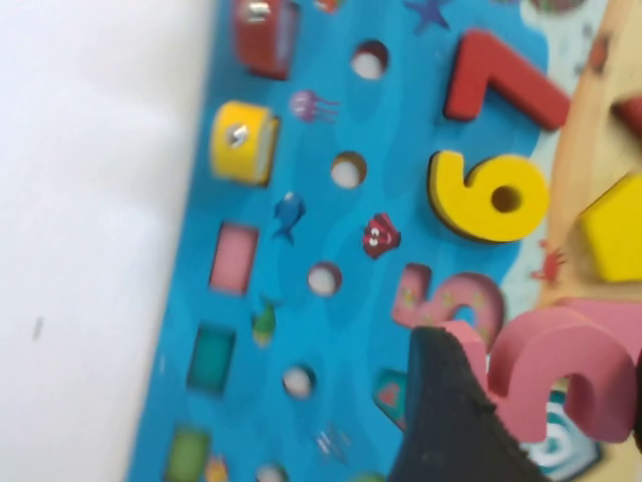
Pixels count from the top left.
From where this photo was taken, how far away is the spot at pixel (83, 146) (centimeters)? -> 21.5 centimeters
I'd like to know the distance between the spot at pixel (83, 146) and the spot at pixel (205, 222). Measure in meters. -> 0.051 meters
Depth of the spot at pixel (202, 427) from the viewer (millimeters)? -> 221 millimeters
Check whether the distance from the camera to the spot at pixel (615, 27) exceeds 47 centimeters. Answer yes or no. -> no
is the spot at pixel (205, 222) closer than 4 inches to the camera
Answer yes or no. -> no
